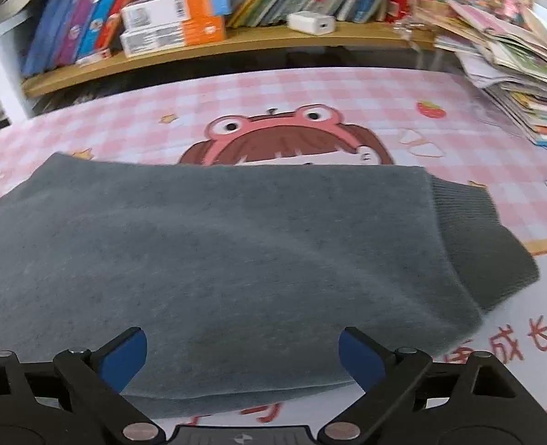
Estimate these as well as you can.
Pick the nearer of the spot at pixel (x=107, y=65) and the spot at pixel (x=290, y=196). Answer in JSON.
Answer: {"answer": "spot at pixel (x=290, y=196)"}
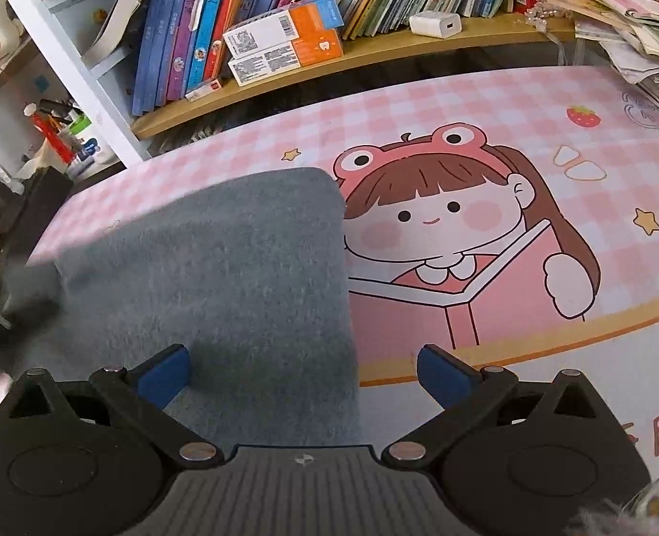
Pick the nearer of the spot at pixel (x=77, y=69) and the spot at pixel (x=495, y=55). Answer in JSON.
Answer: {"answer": "spot at pixel (x=77, y=69)"}
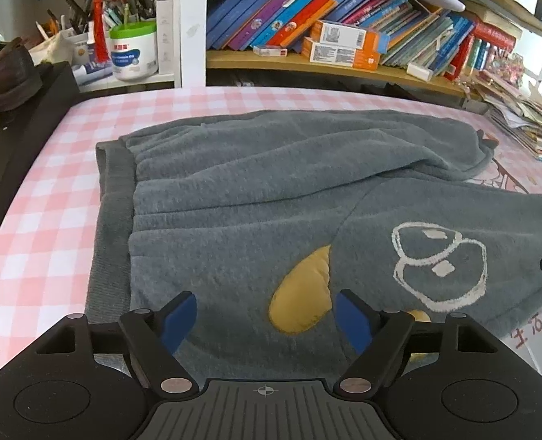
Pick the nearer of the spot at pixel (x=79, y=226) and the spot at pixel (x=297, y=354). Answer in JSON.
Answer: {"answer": "spot at pixel (x=297, y=354)"}
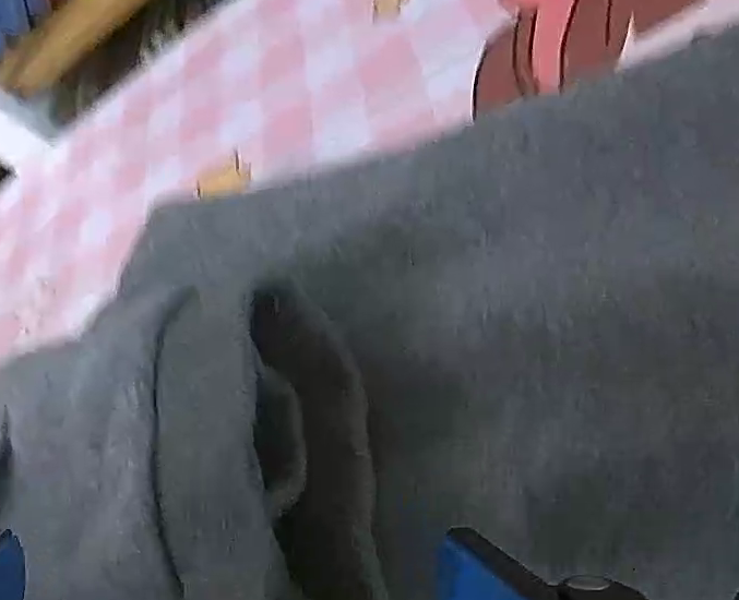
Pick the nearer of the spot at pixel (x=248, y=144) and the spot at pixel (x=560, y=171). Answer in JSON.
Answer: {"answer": "spot at pixel (x=560, y=171)"}
